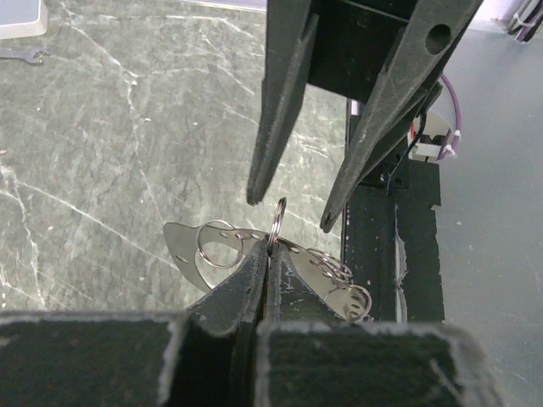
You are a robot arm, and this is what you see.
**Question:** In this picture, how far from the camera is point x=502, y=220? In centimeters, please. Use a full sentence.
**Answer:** Relative to the camera, point x=502, y=220 sits at a depth of 45.7 centimeters.

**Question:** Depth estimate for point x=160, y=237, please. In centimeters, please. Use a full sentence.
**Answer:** Measured from the camera, point x=160, y=237 is 44.0 centimeters away.

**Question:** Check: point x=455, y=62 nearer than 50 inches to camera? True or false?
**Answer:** True.

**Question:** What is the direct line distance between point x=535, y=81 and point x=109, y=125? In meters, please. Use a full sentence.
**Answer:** The vector from point x=535, y=81 to point x=109, y=125 has a length of 0.664 meters.

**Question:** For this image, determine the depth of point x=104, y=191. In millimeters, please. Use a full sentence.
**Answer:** Point x=104, y=191 sits 467 millimeters from the camera.

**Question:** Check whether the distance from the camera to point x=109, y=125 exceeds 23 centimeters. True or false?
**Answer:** True.

